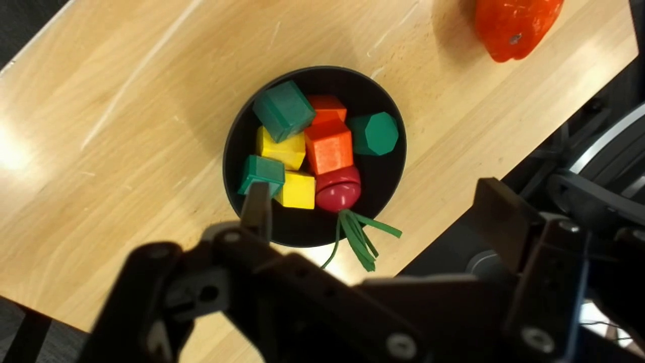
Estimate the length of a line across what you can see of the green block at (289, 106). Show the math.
Actual size: about 4.3 cm
Edge pixels: (263, 124), (304, 96)
Size in the image = sqrt((304 - 263)^2 + (124 - 96)^2) = 50 px
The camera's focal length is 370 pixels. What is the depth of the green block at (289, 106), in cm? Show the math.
Distance from the camera = focal length * actual size / size in the image = 370 * 4.3 / 50 = 31.8 cm
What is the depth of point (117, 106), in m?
0.329
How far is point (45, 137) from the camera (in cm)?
32.2
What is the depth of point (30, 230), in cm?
34.6
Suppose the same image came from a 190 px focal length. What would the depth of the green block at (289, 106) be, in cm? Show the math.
Distance from the camera = focal length * actual size / size in the image = 190 * 4.3 / 50 = 16.3 cm
